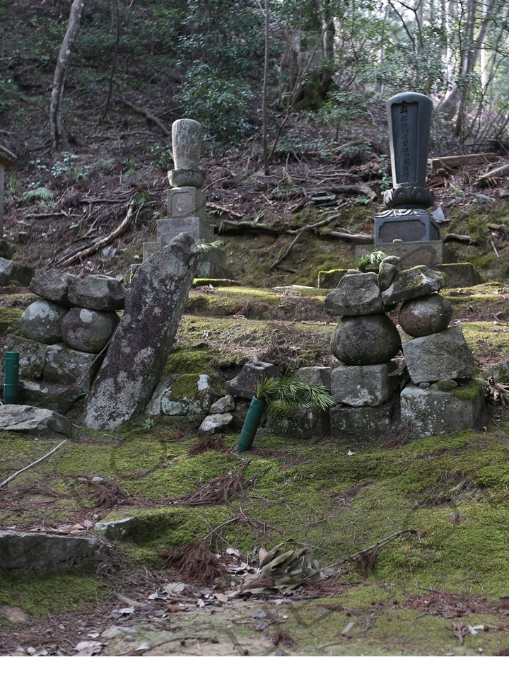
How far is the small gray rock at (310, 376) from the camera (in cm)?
492.6
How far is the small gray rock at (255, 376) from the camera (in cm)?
492.2
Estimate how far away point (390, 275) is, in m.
4.72
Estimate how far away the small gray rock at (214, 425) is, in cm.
490.2
